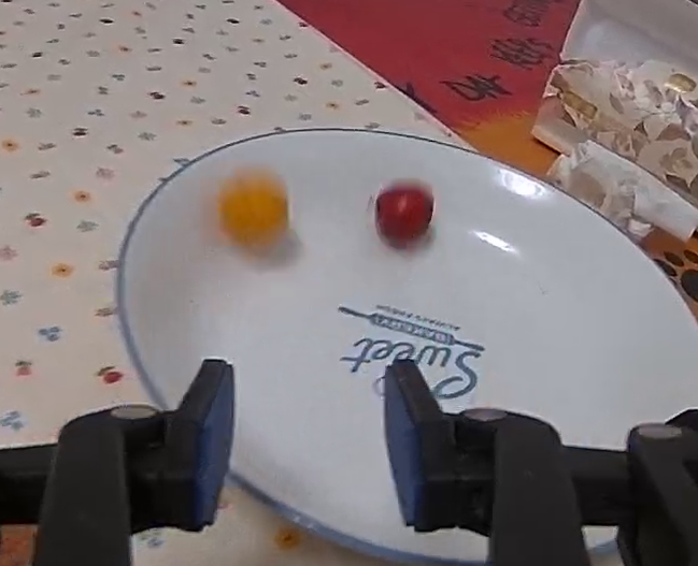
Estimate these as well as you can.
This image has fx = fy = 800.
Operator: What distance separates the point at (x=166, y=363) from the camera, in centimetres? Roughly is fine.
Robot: 23 cm
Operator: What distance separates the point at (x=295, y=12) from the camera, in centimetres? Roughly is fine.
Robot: 55 cm
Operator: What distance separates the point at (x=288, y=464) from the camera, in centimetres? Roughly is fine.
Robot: 24 cm
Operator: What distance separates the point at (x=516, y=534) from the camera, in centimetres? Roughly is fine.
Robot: 8 cm
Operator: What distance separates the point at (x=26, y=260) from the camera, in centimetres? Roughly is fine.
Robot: 29 cm
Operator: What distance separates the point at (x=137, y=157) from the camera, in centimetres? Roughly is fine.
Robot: 36 cm
